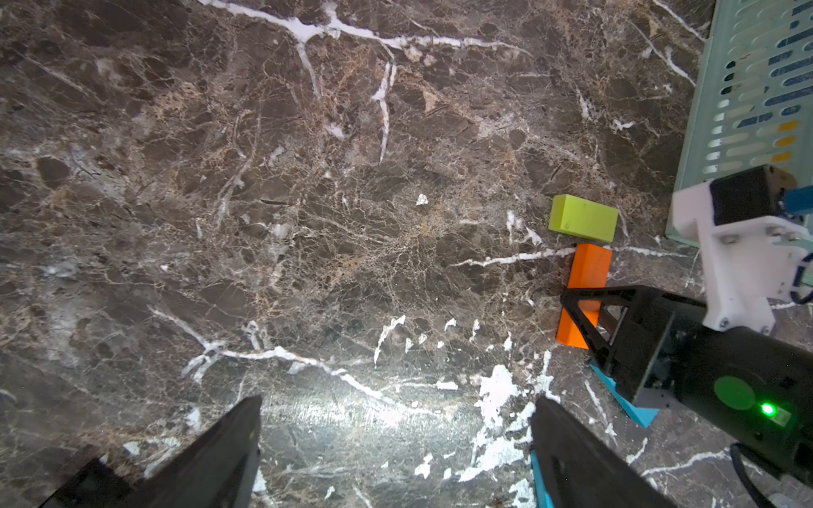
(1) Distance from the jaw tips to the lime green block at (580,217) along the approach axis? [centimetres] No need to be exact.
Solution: 18
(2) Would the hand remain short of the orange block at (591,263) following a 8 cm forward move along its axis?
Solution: Yes
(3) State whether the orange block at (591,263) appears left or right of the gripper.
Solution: right
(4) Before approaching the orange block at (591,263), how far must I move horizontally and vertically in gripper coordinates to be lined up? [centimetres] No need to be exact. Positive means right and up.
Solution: (18, -4)
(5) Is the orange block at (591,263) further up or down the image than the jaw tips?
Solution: Up
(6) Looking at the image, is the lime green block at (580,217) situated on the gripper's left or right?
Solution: right
